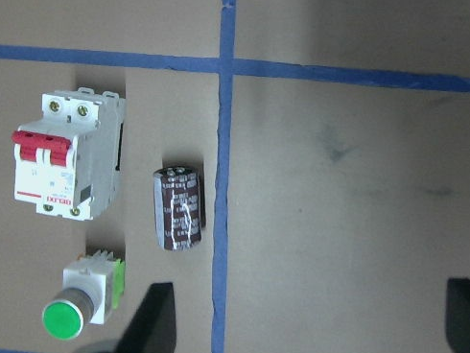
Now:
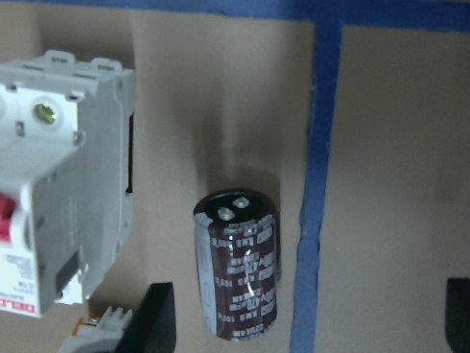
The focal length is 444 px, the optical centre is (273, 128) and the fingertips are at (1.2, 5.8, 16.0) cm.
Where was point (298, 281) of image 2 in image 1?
[215, 225]
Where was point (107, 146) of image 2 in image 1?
[109, 136]
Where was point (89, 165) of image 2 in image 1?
[100, 141]
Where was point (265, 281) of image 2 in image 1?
[192, 212]
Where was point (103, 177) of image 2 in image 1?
[105, 152]
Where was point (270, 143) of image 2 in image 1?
[197, 139]
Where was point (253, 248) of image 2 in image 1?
[185, 190]
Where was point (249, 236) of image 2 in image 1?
[182, 182]
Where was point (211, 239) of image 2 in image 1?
[162, 184]
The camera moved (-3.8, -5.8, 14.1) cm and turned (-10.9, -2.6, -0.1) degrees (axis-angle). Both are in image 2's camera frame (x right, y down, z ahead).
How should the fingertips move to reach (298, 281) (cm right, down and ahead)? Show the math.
Same point in image 1: (215, 225)
Lens distortion: small
With the camera's turn undone = (215, 225) rotated by (10.9, 2.6, 0.1) degrees = (236, 139)
Parallax in y = 139 - 281 = -142 px
Pixels from centre = 139 - 128 = 11 px
Depth = (focal length * move down - pixels from centre * move ahead) / parallax = (444 * (-5.8) - 11 * 14.1) / (-142) = (-2575.2 - 155.1) / (-142) = -2730.3 / (-142) = 19.2 cm
Right of the camera = (x - centre x) * depth / focal length = (298 - 273) * 19.2 / 444 = 1.1 cm
Down from the camera = (y - centre y) * depth / focal length = (281 - 128) * 19.2 / 444 = 6.6 cm
From the fingertips = (right, down, depth) - fingertips = (1.1, 6.6, 19.2) - (1.2, 5.8, 16.0) = (-0.1, 0.8, 3.2) cm
Would closing now pinch that exact spot? no
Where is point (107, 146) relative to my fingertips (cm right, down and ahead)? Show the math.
Same point in image 1: (109, 136)
Lens distortion: small
With the camera's turn undone = (109, 136) rotated by (10.9, 2.6, 0.1) degrees = (129, 51)
Parallax in y = 51 - 146 = -95 px
Pixels from centre = 51 - 128 = -77 px
Depth = (focal length * move down - pixels from centre * move ahead) / parallax = (444 * (-5.8) - (-77) * 14.1) / (-95) = (-2575.2 - (-1085.7)) / (-95) = -1489.5 / (-95) = 15.7 cm
Right of the camera = (x - centre x) * depth / focal length = (107 - 273) * 15.7 / 444 = -5.9 cm
Down from the camera = (y - centre y) * depth / focal length = (146 - 128) * 15.7 / 444 = 0.6 cm
From the fingertips = (right, down, depth) - fingertips = (-5.9, 0.6, 15.7) - (1.2, 5.8, 16.0) = (-7.1, -5.2, -0.3) cm
Would closing now pinch that exact spot? no
